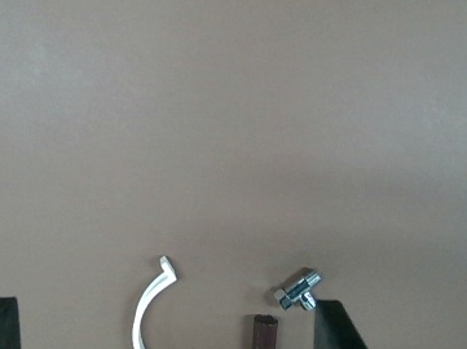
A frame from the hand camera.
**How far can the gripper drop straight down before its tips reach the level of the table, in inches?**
~17.4 inches.

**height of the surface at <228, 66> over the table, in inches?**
~0.0 inches.

